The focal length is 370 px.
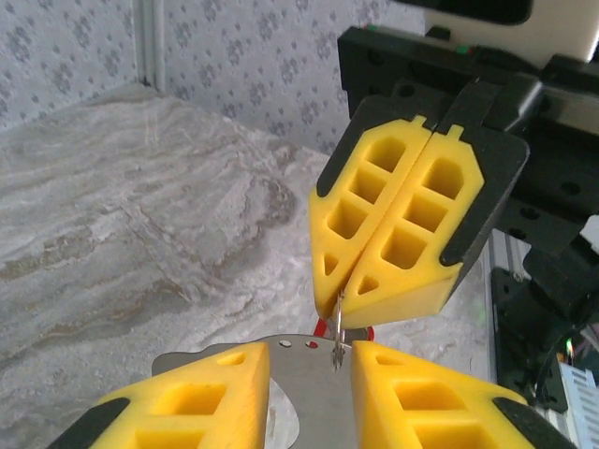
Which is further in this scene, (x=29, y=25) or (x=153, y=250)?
(x=29, y=25)

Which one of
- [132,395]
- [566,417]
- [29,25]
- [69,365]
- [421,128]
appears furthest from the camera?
[29,25]

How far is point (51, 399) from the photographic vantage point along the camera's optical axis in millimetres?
290

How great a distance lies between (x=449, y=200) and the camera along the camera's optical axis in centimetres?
10.3

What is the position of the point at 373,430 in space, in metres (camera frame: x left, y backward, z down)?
(-0.013, -0.066, 0.037)

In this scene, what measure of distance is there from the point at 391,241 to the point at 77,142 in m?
0.585

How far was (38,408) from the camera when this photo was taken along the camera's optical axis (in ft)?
0.932

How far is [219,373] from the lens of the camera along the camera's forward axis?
7.3 cm

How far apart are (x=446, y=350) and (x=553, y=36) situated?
14.78 inches

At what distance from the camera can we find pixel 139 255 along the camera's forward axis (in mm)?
415

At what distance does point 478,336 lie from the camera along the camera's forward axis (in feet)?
1.430

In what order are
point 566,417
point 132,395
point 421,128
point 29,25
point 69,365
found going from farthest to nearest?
1. point 29,25
2. point 566,417
3. point 69,365
4. point 421,128
5. point 132,395

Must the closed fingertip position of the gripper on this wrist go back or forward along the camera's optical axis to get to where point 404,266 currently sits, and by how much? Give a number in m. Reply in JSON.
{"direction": "forward", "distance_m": 0.021}

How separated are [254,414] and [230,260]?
0.376 metres

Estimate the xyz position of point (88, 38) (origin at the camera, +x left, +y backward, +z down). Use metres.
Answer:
(0.378, -0.636, -0.327)

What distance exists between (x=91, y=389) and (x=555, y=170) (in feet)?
1.158

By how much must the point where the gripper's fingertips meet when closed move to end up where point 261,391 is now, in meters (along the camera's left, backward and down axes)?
(0.011, 0.010, 0.003)

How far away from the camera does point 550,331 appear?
0.404 m

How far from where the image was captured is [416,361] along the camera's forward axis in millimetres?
77

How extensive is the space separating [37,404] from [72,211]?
0.769ft

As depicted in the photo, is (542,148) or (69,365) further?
(69,365)

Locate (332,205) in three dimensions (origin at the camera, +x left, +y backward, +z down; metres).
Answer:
(-0.009, -0.115, -0.006)

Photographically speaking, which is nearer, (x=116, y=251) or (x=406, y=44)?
(x=406, y=44)

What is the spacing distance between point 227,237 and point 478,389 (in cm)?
42.4

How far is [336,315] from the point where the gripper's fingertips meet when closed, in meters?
0.020

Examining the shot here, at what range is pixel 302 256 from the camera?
1.549 feet

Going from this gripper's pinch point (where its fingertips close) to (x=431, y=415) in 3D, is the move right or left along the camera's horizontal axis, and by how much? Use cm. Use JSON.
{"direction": "right", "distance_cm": 1.9}
